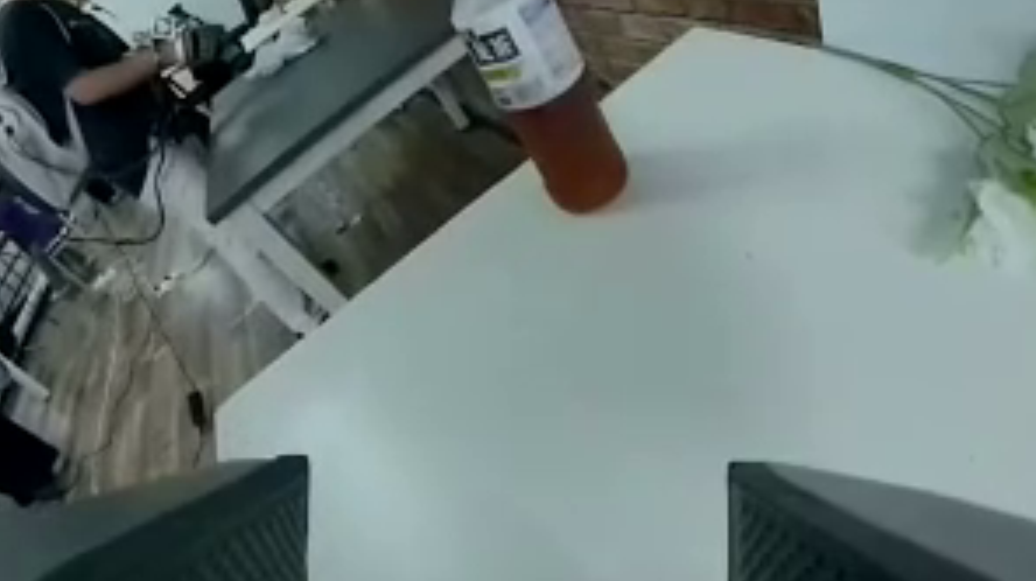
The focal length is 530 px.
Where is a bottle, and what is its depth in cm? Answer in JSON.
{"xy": [509, 22], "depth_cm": 29.0}
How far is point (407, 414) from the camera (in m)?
0.338
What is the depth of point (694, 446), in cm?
24.7
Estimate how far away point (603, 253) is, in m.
0.360
